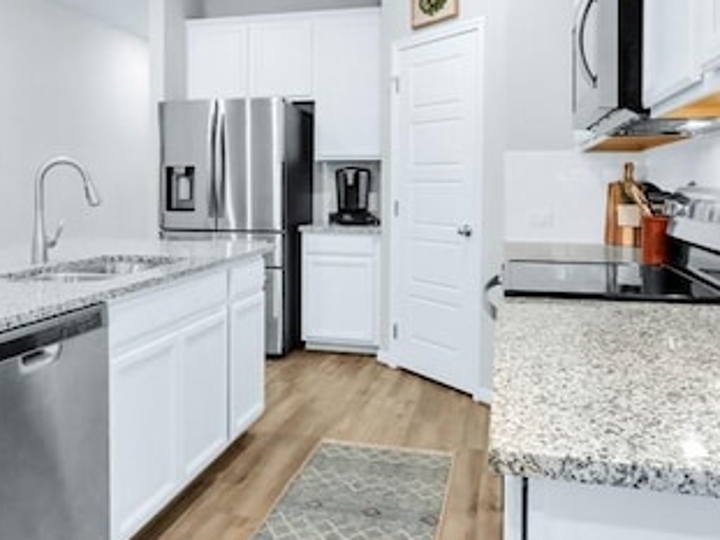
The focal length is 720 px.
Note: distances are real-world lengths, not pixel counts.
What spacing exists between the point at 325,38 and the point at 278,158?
94 centimetres

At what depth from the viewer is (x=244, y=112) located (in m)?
4.53

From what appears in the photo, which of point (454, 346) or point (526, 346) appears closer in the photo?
point (526, 346)

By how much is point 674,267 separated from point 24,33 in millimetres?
4676

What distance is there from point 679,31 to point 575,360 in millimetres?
577

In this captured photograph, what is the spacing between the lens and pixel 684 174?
8.64 ft

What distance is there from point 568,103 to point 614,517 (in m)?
3.24

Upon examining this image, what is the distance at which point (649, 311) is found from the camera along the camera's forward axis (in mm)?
1749

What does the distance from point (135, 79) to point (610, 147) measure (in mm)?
5004

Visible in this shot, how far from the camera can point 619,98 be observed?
1.54 m

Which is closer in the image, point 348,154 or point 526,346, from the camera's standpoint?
point 526,346

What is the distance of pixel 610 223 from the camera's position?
3425 mm

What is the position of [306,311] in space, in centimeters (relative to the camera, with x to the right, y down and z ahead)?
(-37, 27, 487)

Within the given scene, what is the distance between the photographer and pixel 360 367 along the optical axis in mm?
4554

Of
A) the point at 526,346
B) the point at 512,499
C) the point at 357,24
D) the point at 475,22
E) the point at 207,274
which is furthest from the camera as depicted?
the point at 357,24

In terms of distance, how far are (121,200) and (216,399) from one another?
4.31 meters

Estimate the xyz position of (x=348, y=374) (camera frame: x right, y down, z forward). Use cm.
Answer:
(-9, 61, 439)

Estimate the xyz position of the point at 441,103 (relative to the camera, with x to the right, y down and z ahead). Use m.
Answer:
(0.44, -0.93, 3.99)

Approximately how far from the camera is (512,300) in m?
1.90

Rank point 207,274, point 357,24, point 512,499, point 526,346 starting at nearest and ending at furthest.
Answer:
point 512,499, point 526,346, point 207,274, point 357,24

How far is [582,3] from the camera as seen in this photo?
198 cm

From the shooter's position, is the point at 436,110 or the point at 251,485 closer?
the point at 251,485

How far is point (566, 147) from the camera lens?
3767mm
